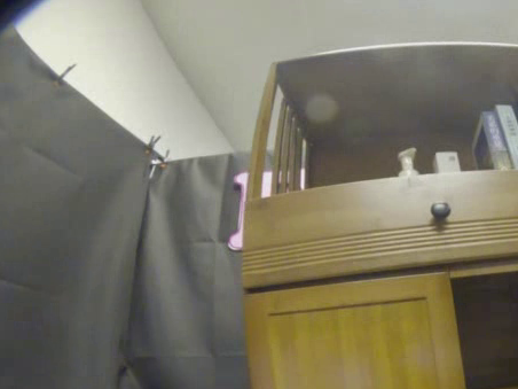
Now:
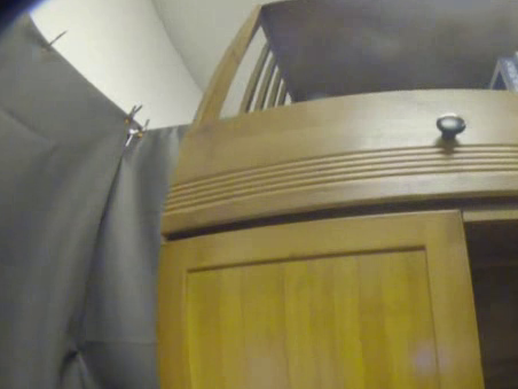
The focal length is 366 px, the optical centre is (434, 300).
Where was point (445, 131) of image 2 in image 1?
[436, 214]
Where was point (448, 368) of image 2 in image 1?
[442, 373]
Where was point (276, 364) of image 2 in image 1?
[336, 373]
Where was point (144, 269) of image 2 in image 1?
[184, 291]
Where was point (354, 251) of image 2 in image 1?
[381, 302]
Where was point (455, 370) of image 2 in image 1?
[446, 373]
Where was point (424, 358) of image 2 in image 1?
[427, 367]
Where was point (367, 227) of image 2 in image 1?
[388, 286]
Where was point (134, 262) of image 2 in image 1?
[173, 287]
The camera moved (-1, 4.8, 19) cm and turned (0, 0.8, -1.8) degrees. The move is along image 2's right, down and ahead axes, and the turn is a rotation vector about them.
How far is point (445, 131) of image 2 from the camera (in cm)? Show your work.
In image 1: (436, 214)
Lens distortion: too large to triangulate
Depth ≈ 32.9 cm
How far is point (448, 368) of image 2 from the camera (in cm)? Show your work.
In image 1: (442, 373)
Lens distortion: too large to triangulate
Depth ≈ 29.8 cm
